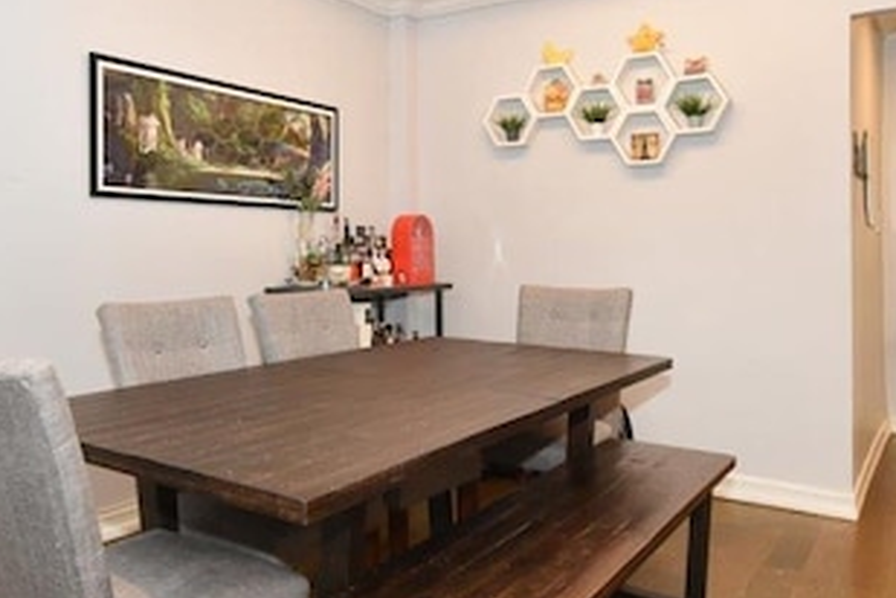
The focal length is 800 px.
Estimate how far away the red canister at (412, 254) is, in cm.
428.5
